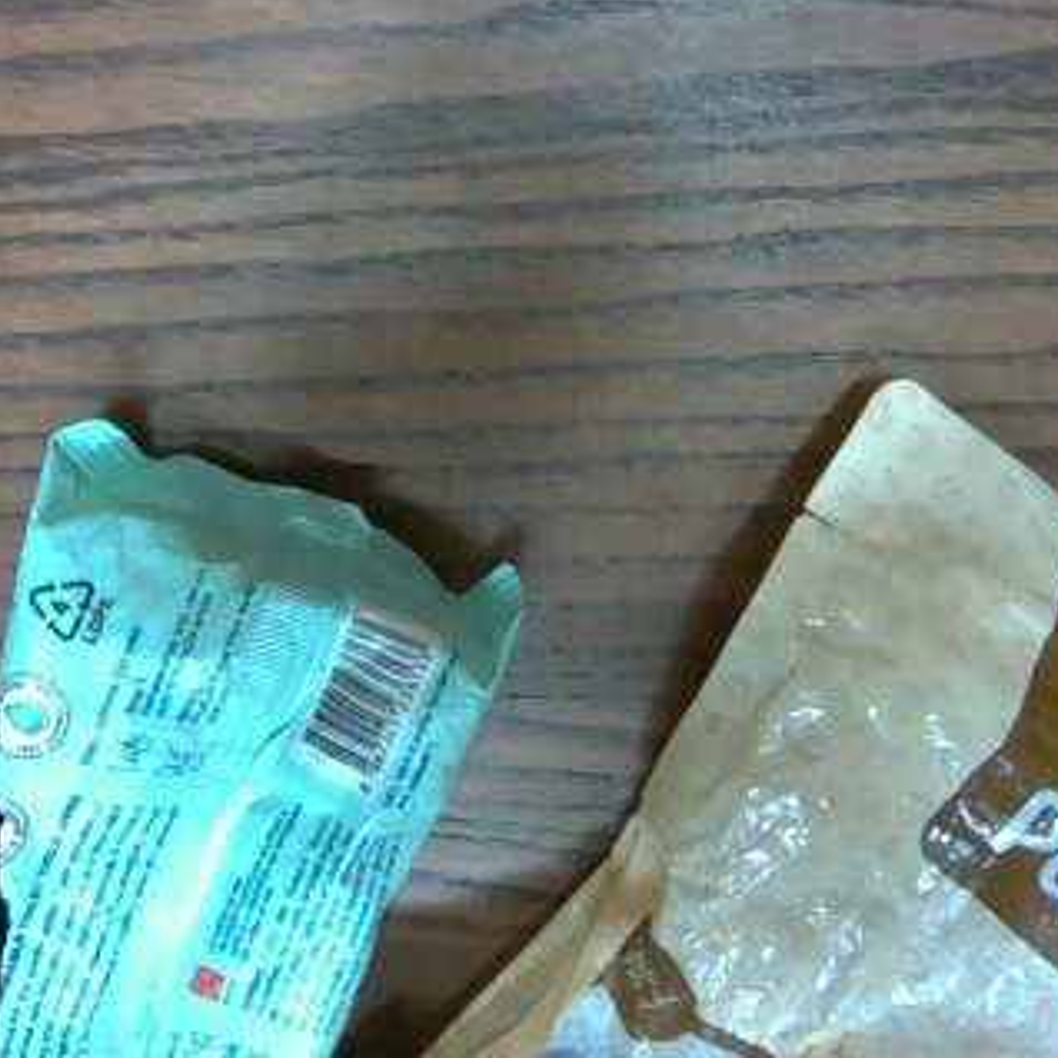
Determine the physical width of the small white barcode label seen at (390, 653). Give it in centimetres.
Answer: 1.4 centimetres
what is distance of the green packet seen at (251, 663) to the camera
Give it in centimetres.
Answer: 16.6 centimetres
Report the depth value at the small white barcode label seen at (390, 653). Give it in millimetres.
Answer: 168 millimetres
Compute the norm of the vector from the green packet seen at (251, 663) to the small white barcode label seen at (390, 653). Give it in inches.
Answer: 0.8 inches
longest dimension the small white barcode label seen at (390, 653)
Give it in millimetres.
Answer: 28 millimetres
